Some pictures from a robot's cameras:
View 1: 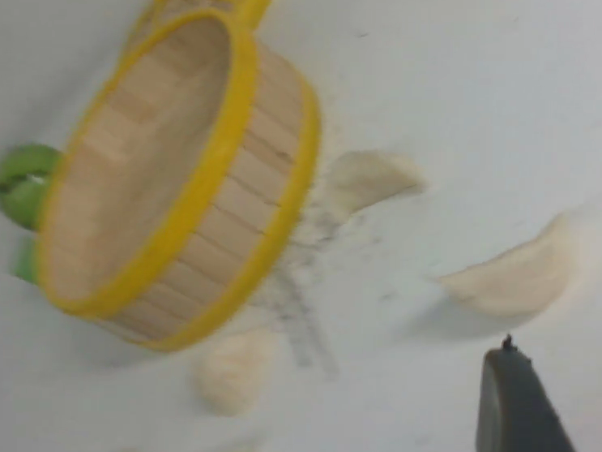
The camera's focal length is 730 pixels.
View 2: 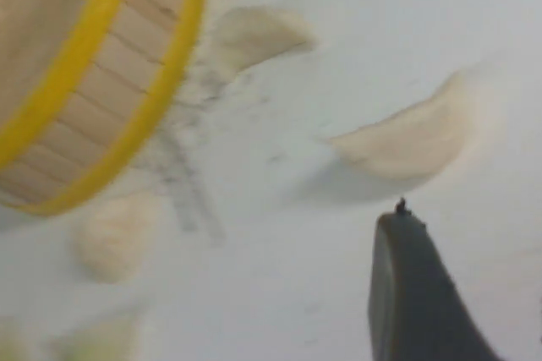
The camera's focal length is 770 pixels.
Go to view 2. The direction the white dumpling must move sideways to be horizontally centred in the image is left.
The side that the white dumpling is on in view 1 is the right.
